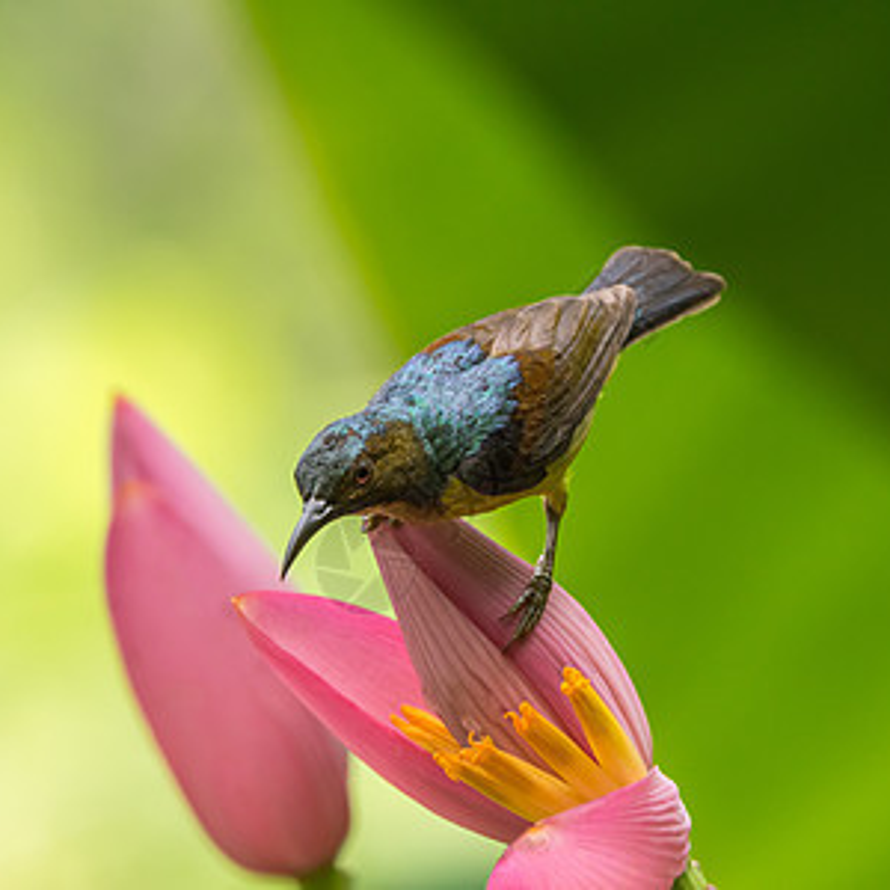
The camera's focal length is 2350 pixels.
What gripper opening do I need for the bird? The bird: about 48 mm.
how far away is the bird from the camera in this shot It's roughly 525 mm from the lens.
